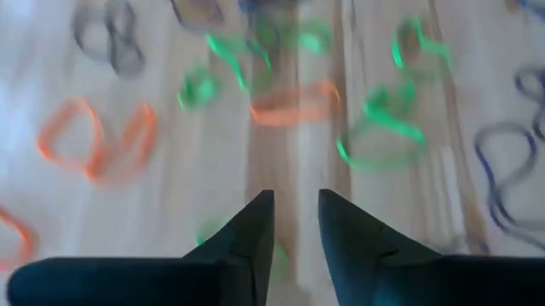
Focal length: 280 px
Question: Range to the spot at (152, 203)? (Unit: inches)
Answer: approx. 9 inches

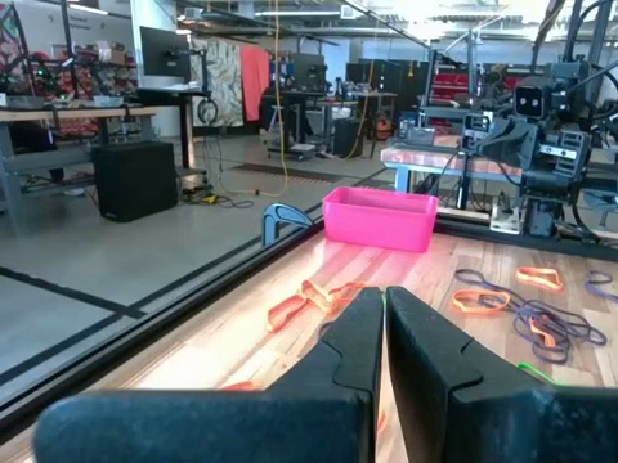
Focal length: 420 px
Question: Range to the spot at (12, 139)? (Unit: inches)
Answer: approx. 124 inches

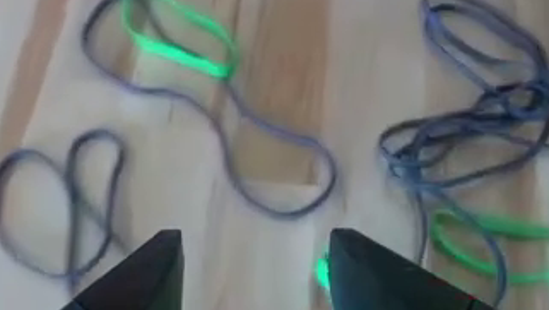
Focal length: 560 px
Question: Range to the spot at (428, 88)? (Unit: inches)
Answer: approx. 10 inches

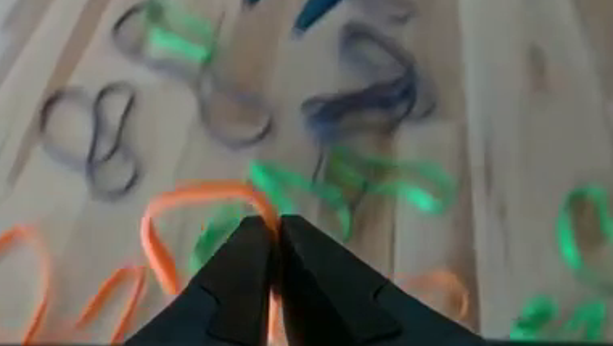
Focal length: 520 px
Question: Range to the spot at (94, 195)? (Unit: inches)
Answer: approx. 11 inches

